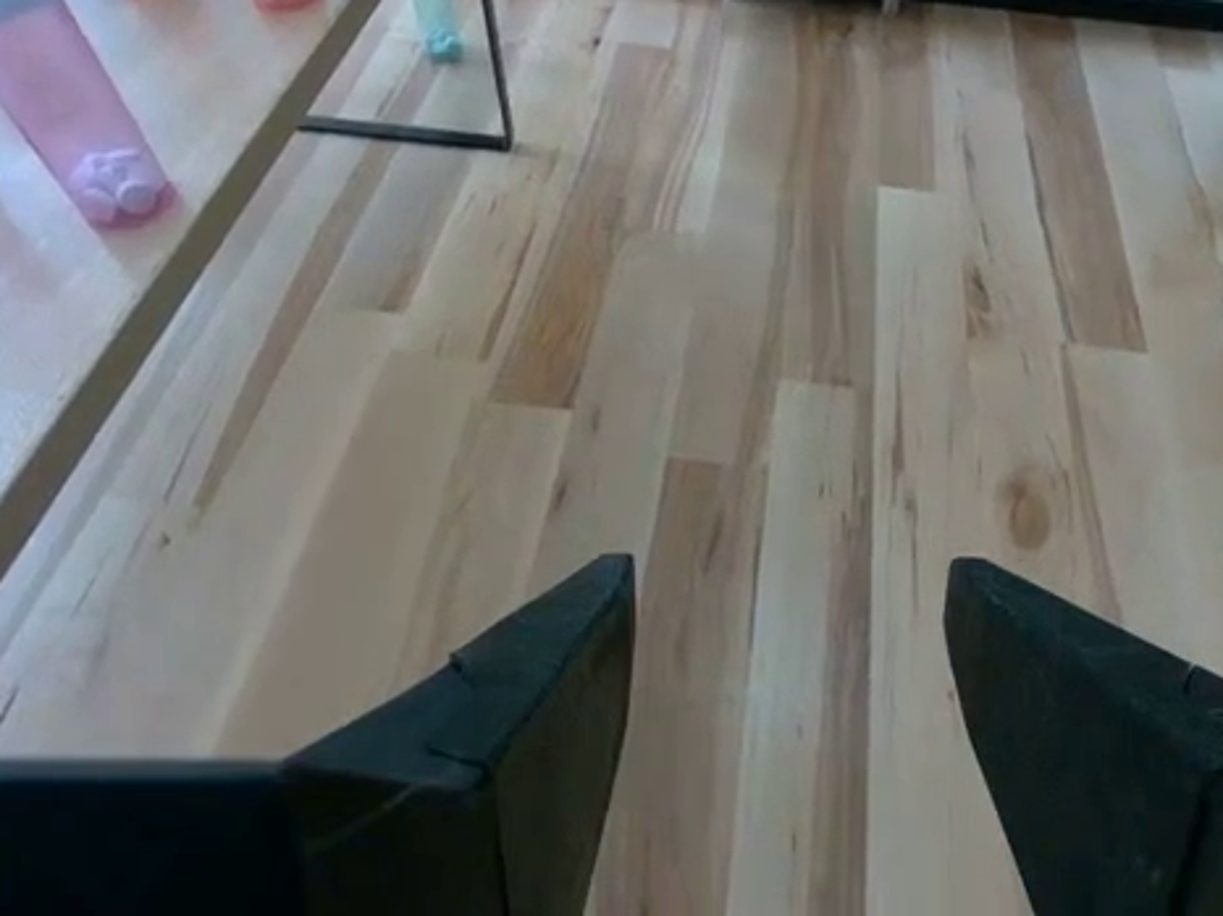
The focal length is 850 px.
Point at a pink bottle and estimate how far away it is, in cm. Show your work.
Location: (3, 19)
Endpoints: (7, 110), (89, 44)
Size in the image = √((89 − 7)² + (110 − 44)²) = 105 px
Real size ≈ 2.4 cm
Distance from the camera = focal length × real size / size in the image = 850 × 2.4 / 105 = 19.4 cm
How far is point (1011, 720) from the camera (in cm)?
8.8
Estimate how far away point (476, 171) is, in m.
0.46
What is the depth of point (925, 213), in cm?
45.8
